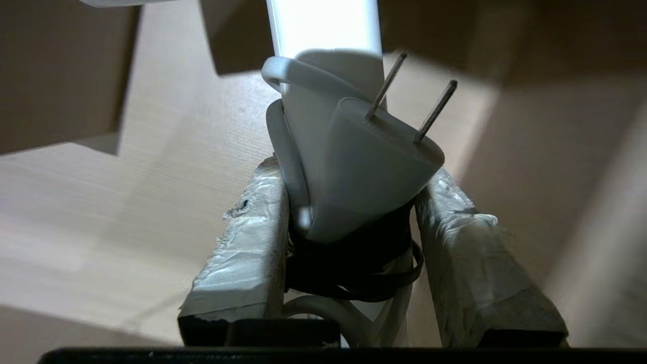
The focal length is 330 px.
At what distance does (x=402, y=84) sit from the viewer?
0.213 metres

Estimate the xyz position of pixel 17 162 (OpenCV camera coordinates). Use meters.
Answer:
(-0.202, -0.014, 0.211)

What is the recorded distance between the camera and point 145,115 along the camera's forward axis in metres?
0.209

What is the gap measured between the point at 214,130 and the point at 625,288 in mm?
297

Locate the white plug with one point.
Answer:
(363, 167)

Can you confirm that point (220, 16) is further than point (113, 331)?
No

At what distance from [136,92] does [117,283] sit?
14.0 cm

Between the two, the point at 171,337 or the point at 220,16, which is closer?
the point at 220,16

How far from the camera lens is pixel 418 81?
213 mm

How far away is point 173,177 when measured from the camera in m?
0.220

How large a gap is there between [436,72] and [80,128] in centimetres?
23.5

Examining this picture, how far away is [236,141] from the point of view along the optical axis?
216mm

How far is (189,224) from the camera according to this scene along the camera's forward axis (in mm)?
229

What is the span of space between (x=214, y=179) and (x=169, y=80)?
0.069m

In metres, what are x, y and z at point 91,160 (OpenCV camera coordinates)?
(-0.156, -0.015, 0.214)

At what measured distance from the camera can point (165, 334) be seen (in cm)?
25.2

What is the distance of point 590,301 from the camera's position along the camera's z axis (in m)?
0.239
